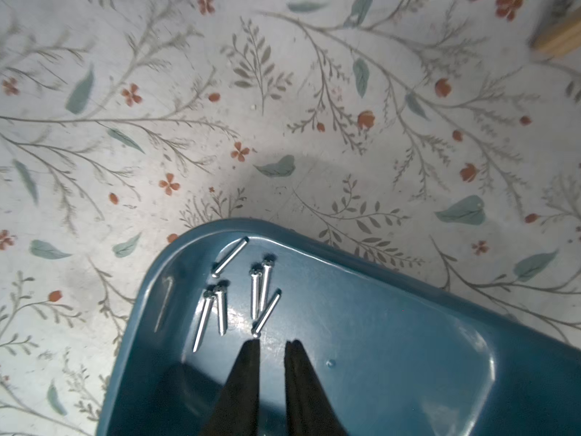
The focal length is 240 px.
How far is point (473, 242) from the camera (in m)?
0.17
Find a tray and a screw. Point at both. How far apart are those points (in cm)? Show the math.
Tray: pixel (424, 365), depth: about 17.7 cm
Screw: pixel (257, 273), depth: about 17.1 cm
Offset in the image plane: about 13.7 cm
Depth offset = 17.7 - 17.1 = 0.6 cm
Straight-line distance = sqrt(offset in the image plane^2 + depth offset^2) = sqrt(13.7^2 + 0.6^2) = 13.7 cm
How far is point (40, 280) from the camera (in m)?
0.18
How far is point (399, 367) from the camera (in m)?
0.18
